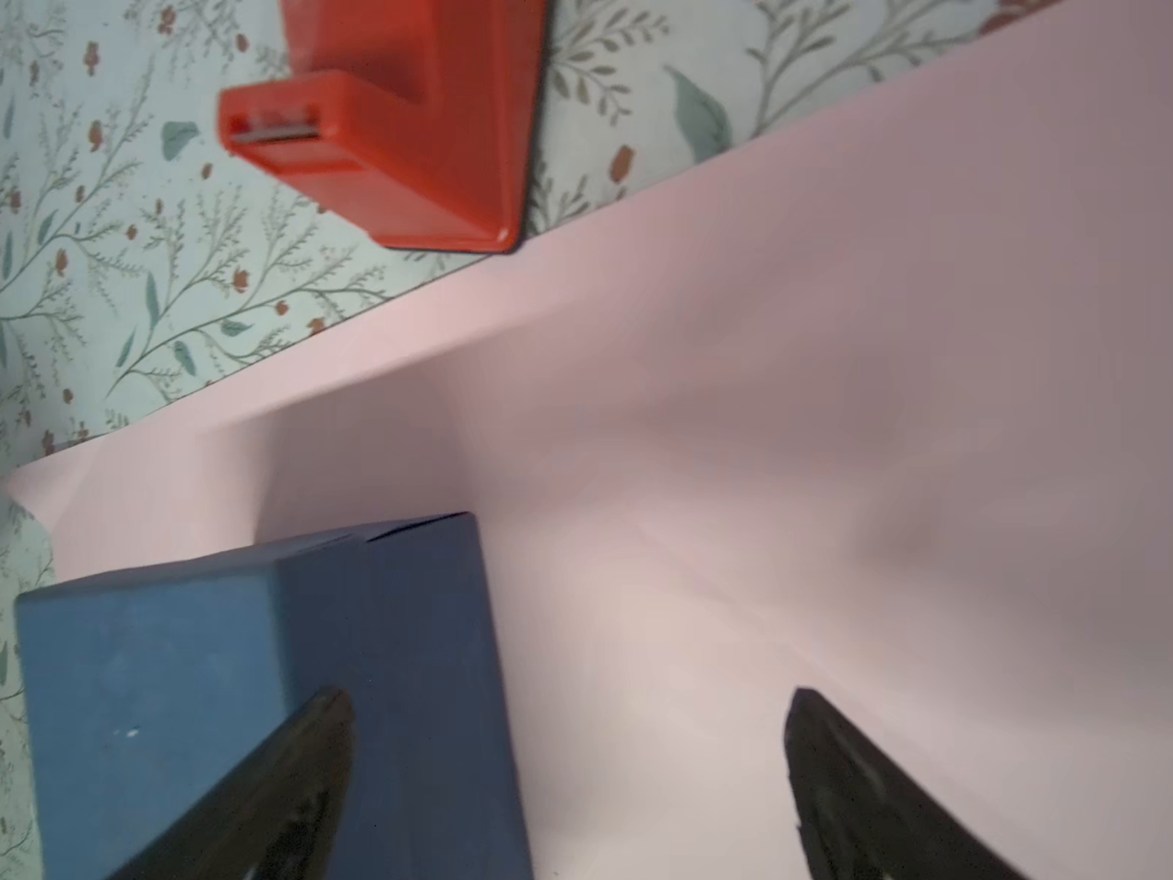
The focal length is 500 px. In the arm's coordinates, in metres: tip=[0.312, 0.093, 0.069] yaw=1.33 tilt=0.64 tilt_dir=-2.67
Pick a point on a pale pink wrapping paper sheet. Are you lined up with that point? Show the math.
Pale pink wrapping paper sheet: at (849, 425)
Spot straight below the gripper: (659, 620)
Offset right in the picture ≈ 0.049 m
Offset up in the picture ≈ 0.054 m
Picture right, in the arm's axes = (cos(yaw), sin(yaw)) = (cos(1.33), sin(1.33)) = (0.238, 0.971)
Picture up, in the arm's axes = (-sin(yaw), cos(yaw)) = (-0.971, 0.238)
Move = offset right × picture right + offset up × picture up = 0.049 × (0.238, 0.971) + 0.054 × (-0.971, 0.238) = (-0.041, 0.060) m
New position = tip + move = (0.312, 0.093) + (-0.041, 0.060) = (0.271, 0.153) m
Distance to move = √((-0.041)² + 0.060²) = 0.073 m
Lined up (within 0.02 m)? 0.073 ≥ 0.02, so no
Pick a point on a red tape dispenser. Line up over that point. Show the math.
Red tape dispenser: at (393, 131)
Spot straight below the gripper: (659, 620)
Offset right in the picture ≈ -0.047 m
Offset up in the picture ≈ 0.116 m
Picture right, in the arm's axes = (cos(yaw), sin(yaw)) = (cos(1.33), sin(1.33)) = (0.238, 0.971)
Picture up, in the arm's axes = (-sin(yaw), cos(yaw)) = (-0.971, 0.238)
Move = offset right × picture right + offset up × picture up = -0.047 × (0.238, 0.971) + 0.116 × (-0.971, 0.238) = (-0.124, -0.018) m
New position = tip + move = (0.312, 0.093) + (-0.124, -0.018) = (0.188, 0.075) m
Distance to move = √((-0.124)² + (-0.018)²) = 0.125 m
Lined up already (within 0.02 m)? 0.125 ≥ 0.02, so no
